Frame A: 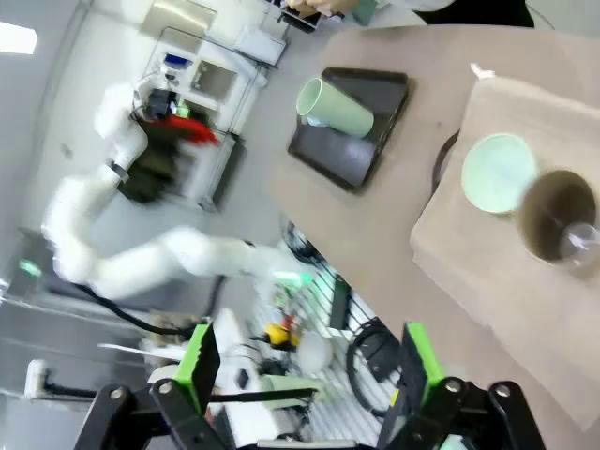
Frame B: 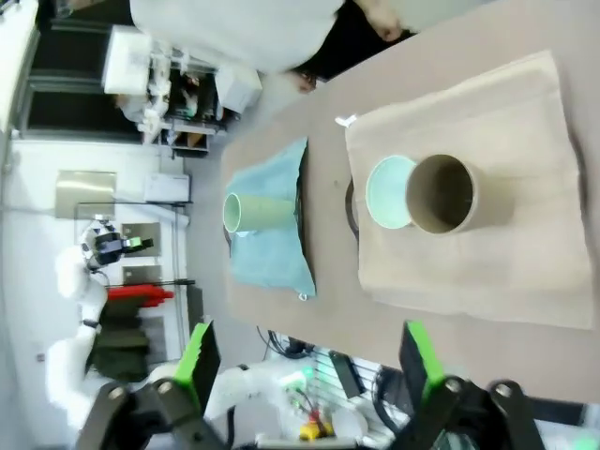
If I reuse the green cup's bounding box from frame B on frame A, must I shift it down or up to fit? Up
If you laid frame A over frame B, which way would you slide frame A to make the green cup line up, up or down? Down
